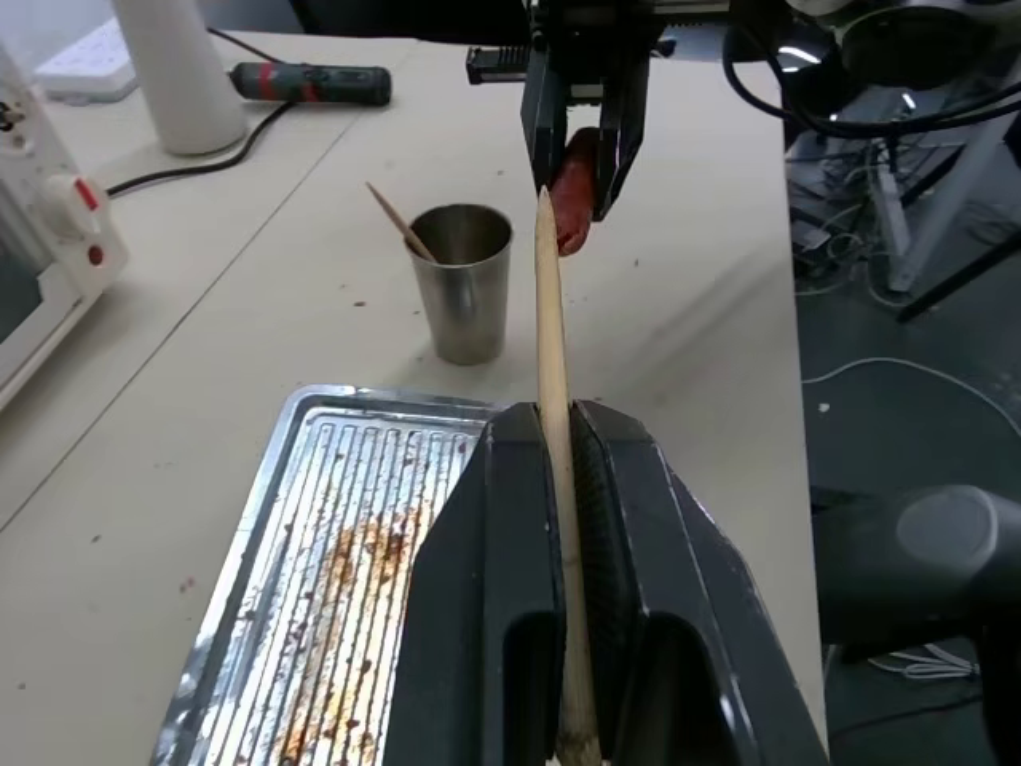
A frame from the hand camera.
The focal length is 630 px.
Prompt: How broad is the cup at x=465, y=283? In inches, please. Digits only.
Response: 1.9

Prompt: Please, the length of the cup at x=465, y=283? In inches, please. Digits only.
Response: 3.7

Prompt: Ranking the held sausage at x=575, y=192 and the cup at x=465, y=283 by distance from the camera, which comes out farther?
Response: cup

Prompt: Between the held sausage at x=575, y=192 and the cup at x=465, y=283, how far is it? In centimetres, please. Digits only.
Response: 13.2

